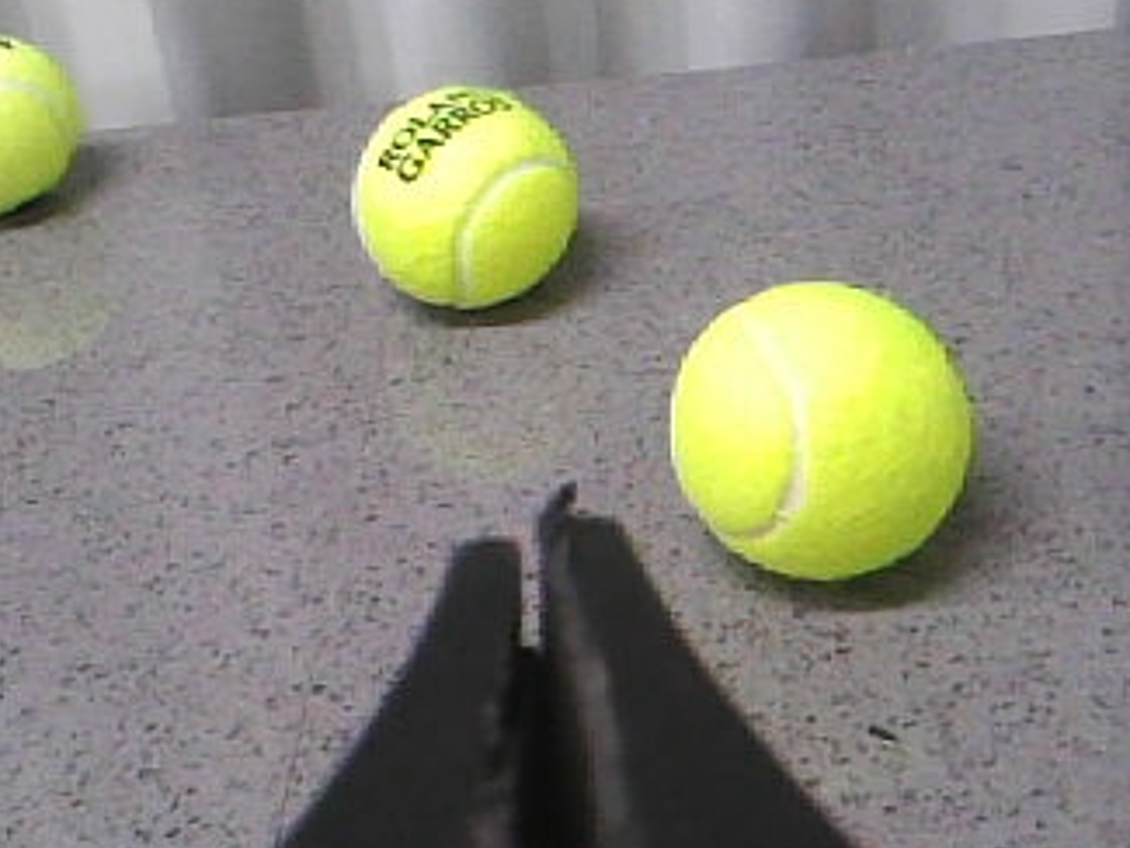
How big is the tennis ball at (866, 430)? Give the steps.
Actual size ≈ 6.6 cm
Endpoints: (672, 430), (971, 430)
Size in pixels = 971 - 672 = 299 px
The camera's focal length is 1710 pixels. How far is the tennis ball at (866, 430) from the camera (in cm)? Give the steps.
Distance from the camera = focal length * actual size / size in pixels = 1710 * 6.6 / 299 = 37.7 cm
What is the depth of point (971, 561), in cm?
39.3
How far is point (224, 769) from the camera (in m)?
0.36
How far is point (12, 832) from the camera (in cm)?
35.5
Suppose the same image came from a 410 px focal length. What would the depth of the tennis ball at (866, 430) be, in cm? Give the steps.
Distance from the camera = focal length * actual size / size in pixels = 410 * 6.6 / 299 = 9.1 cm
